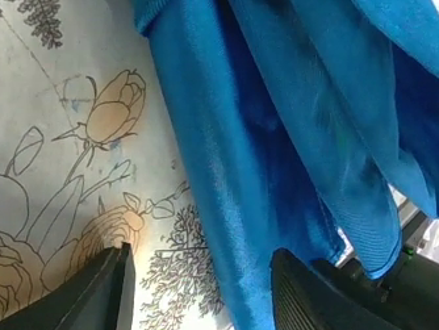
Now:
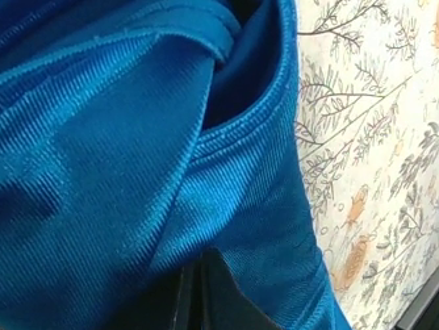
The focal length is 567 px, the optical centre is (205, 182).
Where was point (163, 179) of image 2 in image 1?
out of view
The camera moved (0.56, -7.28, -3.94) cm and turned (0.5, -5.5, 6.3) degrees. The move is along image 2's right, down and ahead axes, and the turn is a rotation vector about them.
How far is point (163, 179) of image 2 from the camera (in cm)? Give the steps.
Match in image 1: out of view, so can't triangulate
Estimated depth ≈ 10.6 cm
